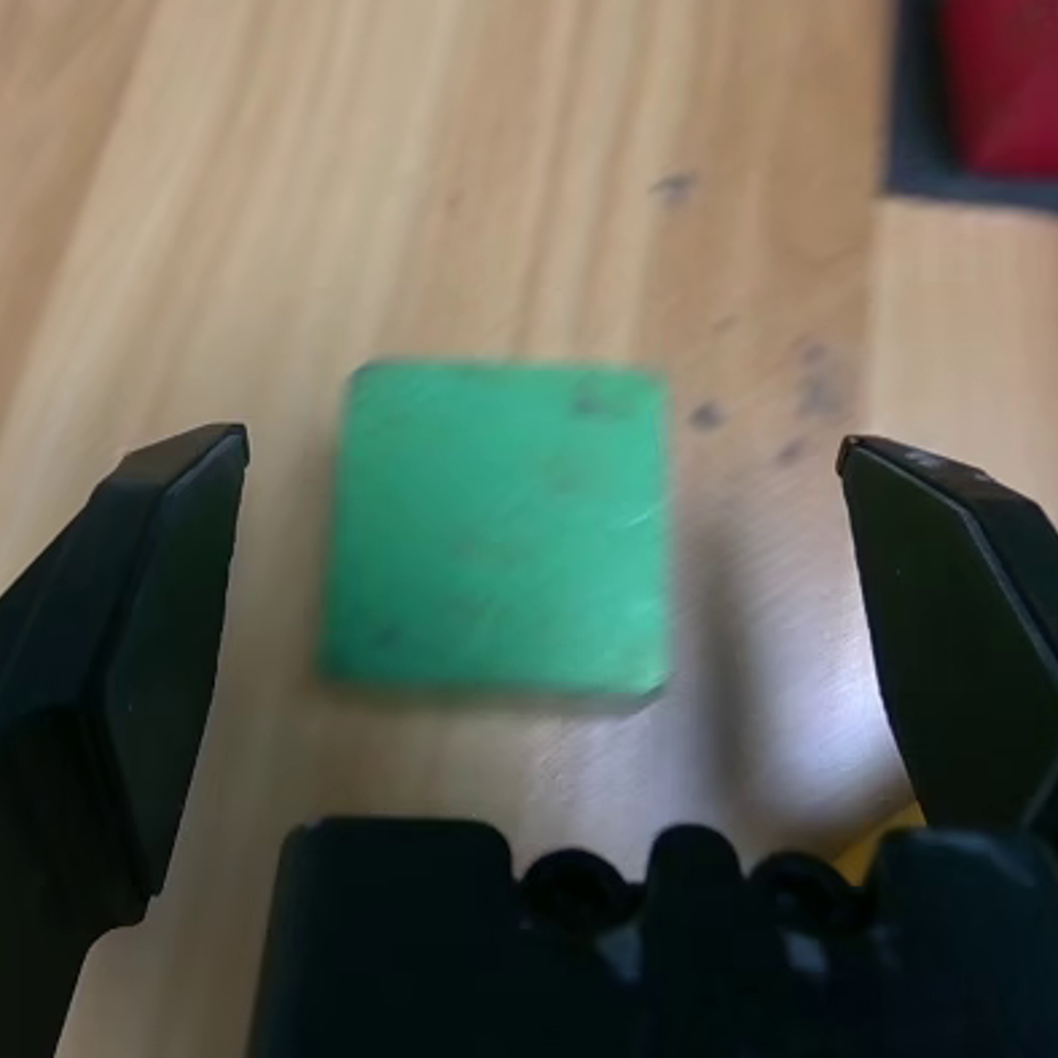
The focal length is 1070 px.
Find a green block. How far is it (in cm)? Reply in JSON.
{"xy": [500, 524], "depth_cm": 12.2}
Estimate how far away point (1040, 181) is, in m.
0.181
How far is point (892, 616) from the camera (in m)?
0.109
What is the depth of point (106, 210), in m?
0.184
